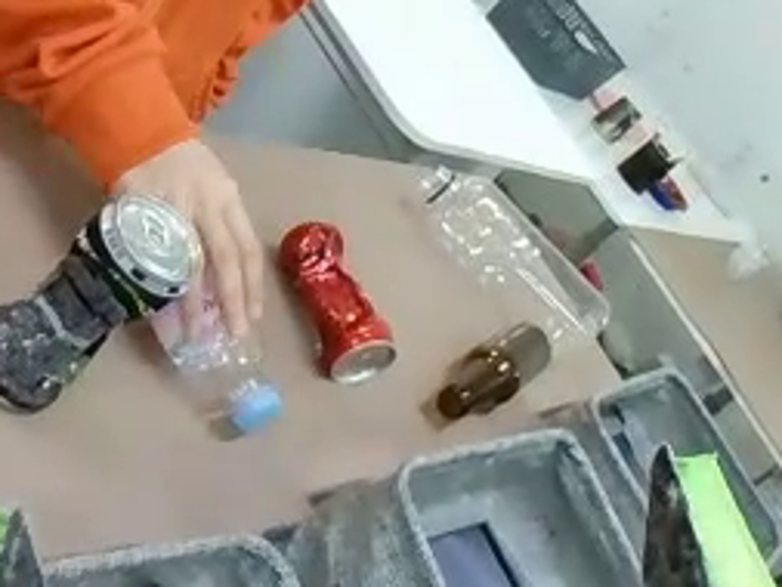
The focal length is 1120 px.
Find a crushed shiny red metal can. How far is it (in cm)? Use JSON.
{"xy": [335, 301], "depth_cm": 82.9}
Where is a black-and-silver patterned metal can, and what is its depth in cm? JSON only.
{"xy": [66, 313], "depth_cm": 54.9}
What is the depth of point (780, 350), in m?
2.301
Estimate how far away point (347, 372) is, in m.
0.826
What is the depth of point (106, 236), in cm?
51.6
